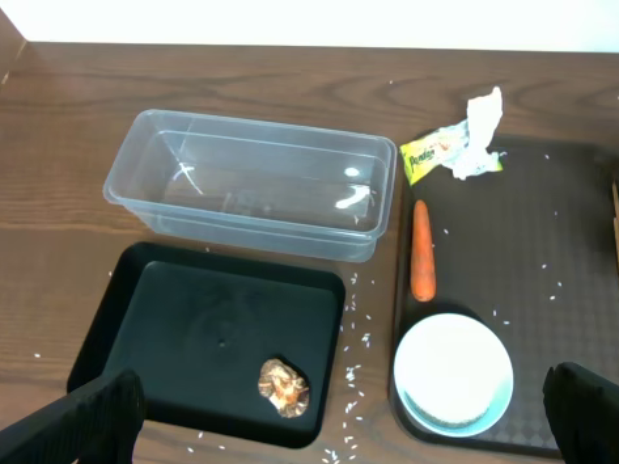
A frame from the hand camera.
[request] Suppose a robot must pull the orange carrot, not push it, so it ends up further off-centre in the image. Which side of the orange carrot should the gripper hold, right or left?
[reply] Right
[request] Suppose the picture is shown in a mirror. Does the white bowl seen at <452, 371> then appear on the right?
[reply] No
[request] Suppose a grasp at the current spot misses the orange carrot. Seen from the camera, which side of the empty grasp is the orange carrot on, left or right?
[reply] Right
